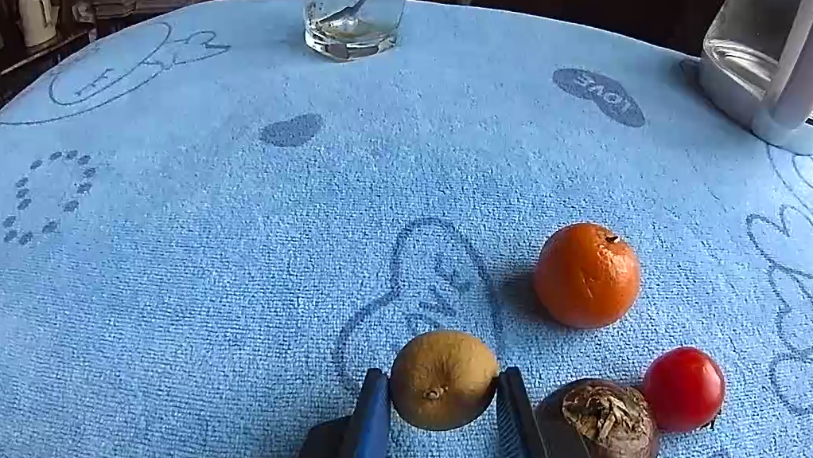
[request] i need the depth for the glossy cherry tomato at column 684, row 384
Round it.
[reply] 14 centimeters
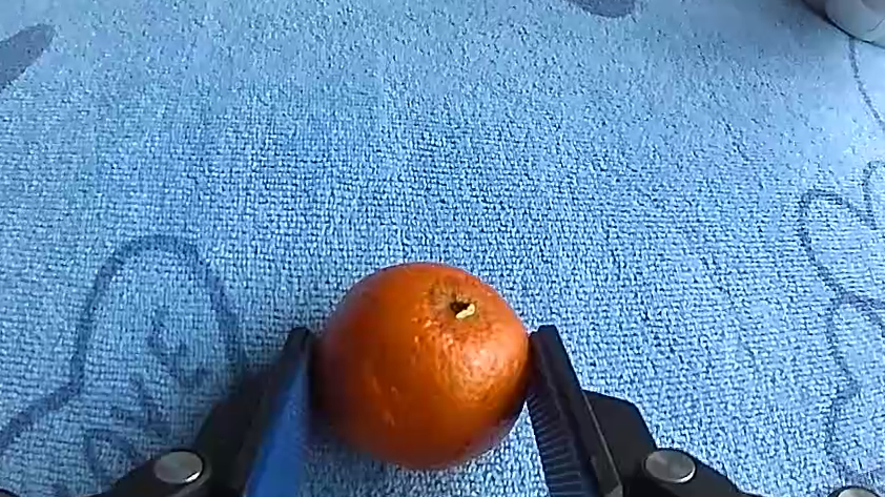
[request] i need the depth for the orange at column 420, row 359
Round it.
[reply] 10 centimeters
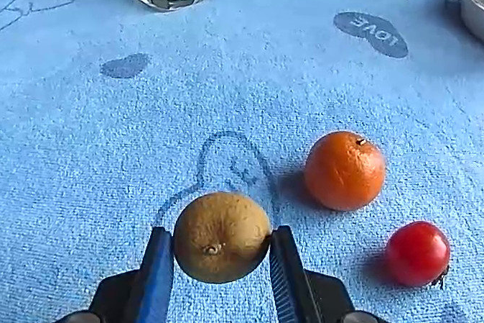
[request] i need the depth for the brownish-yellow round fruit at column 219, row 231
Round it.
[reply] 11 centimeters
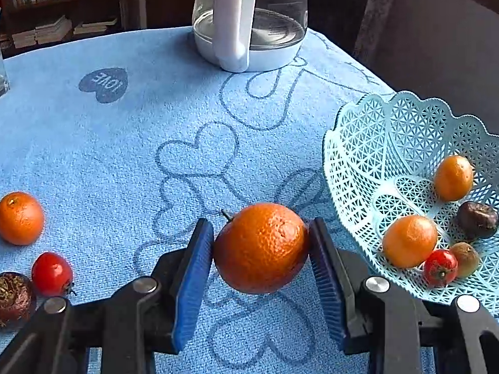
[request] i need the depth for the smoother orange at column 259, row 249
Round it.
[reply] 10 centimeters
